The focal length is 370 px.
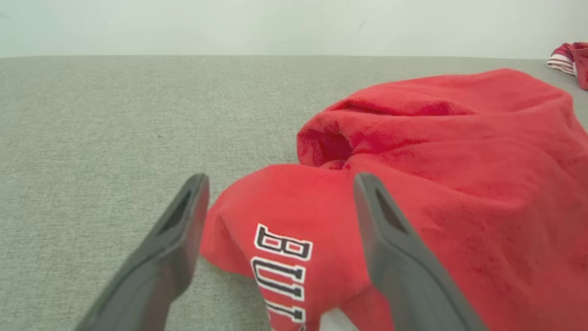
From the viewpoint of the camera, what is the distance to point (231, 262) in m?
0.18

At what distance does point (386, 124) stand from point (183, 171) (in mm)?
133

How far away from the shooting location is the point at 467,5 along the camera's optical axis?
2.072 ft

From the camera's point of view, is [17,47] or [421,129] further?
[17,47]

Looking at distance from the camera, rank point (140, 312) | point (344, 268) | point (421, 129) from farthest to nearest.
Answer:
1. point (421, 129)
2. point (344, 268)
3. point (140, 312)

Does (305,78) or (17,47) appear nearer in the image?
(305,78)

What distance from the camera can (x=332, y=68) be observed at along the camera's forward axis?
411mm

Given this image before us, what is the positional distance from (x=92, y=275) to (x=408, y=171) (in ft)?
0.54

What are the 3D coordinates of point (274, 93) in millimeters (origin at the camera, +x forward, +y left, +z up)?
(337, 19, 67)

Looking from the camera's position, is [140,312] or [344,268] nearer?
[140,312]

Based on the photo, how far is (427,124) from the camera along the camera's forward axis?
0.18 meters

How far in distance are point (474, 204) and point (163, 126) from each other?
0.729ft

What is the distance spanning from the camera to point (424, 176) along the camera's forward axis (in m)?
0.17

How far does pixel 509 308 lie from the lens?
0.14 metres

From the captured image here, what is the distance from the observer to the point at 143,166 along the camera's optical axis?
23.8 cm

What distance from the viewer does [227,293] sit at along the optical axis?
0.18 metres

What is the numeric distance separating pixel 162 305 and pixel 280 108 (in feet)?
0.84

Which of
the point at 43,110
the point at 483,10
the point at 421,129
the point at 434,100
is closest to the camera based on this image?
the point at 421,129

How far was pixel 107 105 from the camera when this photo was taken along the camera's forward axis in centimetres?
29.4

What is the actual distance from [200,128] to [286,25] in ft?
1.23

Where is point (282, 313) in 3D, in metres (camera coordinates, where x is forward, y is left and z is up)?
(0.134, 0.004, -0.056)

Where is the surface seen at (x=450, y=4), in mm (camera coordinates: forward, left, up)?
(626, -266, 274)

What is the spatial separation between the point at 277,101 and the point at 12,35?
1.513 feet
